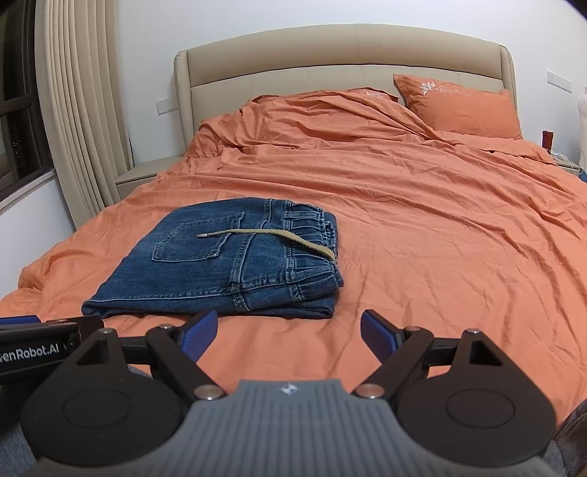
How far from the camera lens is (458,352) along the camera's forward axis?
0.232ft

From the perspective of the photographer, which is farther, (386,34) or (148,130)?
(148,130)

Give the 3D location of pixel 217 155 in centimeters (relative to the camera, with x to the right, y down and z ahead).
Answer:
(-30.1, -37.2, 105.0)

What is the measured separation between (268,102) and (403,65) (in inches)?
29.94

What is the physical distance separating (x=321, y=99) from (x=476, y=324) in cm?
99.1

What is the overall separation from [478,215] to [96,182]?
5.209ft

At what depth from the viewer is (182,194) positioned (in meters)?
0.61

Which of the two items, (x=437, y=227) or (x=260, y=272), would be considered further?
(x=437, y=227)

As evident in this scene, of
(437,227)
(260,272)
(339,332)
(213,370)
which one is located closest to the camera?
(213,370)

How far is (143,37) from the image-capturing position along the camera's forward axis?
113.7cm

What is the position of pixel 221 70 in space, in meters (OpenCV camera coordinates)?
(-0.363, -0.925, 1.198)

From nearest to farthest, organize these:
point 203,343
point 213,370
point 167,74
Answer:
point 203,343 → point 213,370 → point 167,74

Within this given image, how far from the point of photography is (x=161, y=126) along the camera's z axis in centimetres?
146.9

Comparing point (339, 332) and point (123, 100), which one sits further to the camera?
point (123, 100)

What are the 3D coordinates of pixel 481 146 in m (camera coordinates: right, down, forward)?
(0.755, -0.392, 0.838)

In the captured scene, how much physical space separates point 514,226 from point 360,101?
80.2 cm

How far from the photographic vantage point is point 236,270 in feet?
1.02

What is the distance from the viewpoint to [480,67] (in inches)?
39.79

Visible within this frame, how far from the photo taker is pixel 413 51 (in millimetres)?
1046

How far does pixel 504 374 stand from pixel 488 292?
0.971 feet

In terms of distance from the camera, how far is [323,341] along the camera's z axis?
0.857 feet

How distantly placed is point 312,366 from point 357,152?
0.73 metres

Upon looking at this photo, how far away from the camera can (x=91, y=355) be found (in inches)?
2.63
